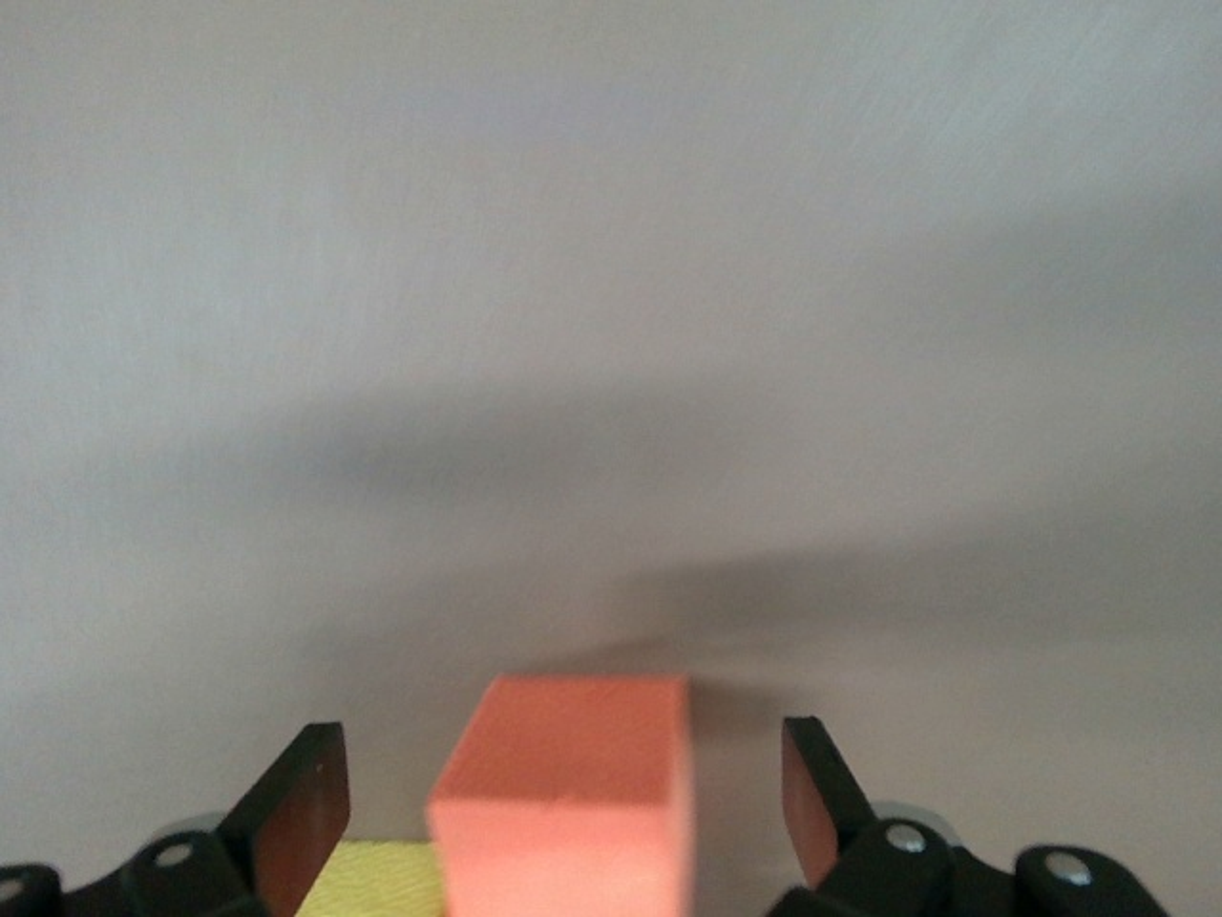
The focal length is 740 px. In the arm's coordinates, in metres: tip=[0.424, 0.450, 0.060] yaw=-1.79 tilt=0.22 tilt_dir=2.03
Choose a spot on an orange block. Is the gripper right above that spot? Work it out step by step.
Orange block: pixel (562, 793)
Where the gripper would land: (611, 609)
Offset right in the image ≈ -0.003 m
Offset up in the image ≈ -0.020 m
Image right, in the arm's axes = (cos(yaw), sin(yaw)) = (cos(-1.79), sin(-1.79)) = (-0.217, -0.976)
Image up, in the arm's axes = (-sin(yaw), cos(yaw)) = (0.976, -0.217)
Move = offset right × image right + offset up × image up = -0.003 × (-0.217, -0.976) + (-0.020) × (0.976, -0.217) = (-0.019, 0.007) m
New position = tip + move = (0.424, 0.450) + (-0.019, 0.007) = (0.405, 0.457) m
Length of the move = √((-0.019)² + 0.007²) = 0.02025 m
Lined up (within 0.02 m)? 0.02025 ≥ 0.02, so no
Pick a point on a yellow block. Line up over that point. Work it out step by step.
Yellow block: pixel (371, 877)
Where the gripper would land: (611, 609)
Offset right in the image ≈ -0.080 m
Offset up in the image ≈ -0.096 m
Image right, in the arm's axes = (cos(yaw), sin(yaw)) = (cos(-1.79), sin(-1.79)) = (-0.217, -0.976)
Image up, in the arm's axes = (-sin(yaw), cos(yaw)) = (0.976, -0.217)
Move = offset right × image right + offset up × image up = -0.080 × (-0.217, -0.976) + (-0.096) × (0.976, -0.217) = (-0.076, 0.099) m
New position = tip + move = (0.424, 0.450) + (-0.076, 0.099) = (0.348, 0.549) m
Length of the move = √((-0.076)² + 0.099²) = 0.125 m
Lined up before moving (within 0.02 m)? 0.125 ≥ 0.02, so no
